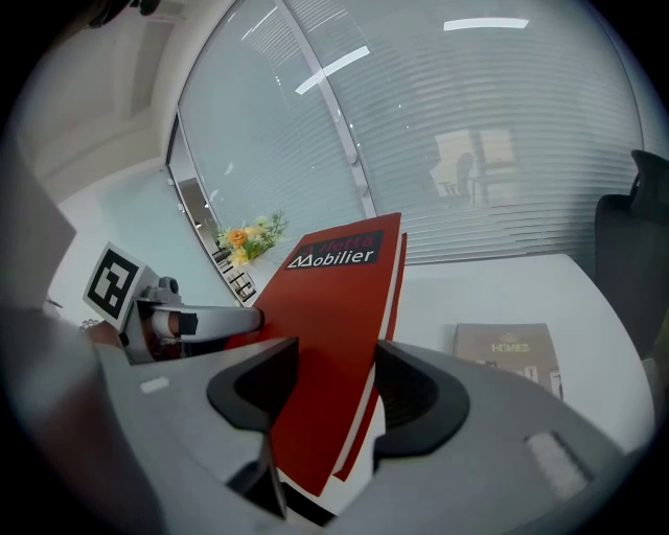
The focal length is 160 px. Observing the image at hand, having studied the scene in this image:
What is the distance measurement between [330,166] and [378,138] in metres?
0.18

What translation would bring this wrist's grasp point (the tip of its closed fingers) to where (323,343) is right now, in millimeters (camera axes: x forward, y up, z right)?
(5, -8, -3)

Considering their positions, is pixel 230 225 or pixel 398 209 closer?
pixel 398 209

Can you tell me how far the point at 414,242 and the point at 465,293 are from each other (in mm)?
228

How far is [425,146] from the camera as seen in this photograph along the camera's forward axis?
0.34 metres

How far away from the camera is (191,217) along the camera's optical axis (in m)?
1.56

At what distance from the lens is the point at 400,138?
0.35 meters

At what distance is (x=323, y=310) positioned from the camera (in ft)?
0.42

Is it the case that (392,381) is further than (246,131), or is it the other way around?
(246,131)

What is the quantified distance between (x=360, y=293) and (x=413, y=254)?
456mm

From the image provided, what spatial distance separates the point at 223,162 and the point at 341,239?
3.224 feet

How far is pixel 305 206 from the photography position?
0.61 m

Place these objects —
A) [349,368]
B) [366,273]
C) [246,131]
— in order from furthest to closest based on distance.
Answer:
[246,131] > [366,273] > [349,368]

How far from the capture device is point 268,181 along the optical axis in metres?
0.63

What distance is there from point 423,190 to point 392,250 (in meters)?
0.38

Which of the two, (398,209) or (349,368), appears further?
(398,209)

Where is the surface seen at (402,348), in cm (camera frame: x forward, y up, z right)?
(8.2, -5.1, 3.9)

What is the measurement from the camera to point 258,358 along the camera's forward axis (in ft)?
0.23

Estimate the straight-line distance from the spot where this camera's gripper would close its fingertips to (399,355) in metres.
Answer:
0.05

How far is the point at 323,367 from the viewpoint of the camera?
10.1cm

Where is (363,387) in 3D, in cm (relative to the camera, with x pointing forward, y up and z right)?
(8.4, -7.9, 1.7)

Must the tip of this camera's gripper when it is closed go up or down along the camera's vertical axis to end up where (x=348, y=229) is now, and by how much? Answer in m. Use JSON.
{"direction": "up", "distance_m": 0.093}

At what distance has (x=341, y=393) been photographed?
0.282 ft

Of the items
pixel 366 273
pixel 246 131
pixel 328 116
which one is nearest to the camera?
pixel 366 273

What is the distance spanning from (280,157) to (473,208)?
0.69 metres

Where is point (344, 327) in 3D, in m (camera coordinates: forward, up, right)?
(0.114, -0.049, 0.006)

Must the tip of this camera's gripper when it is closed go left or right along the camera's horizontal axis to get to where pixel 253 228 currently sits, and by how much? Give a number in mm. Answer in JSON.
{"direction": "left", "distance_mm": 171}
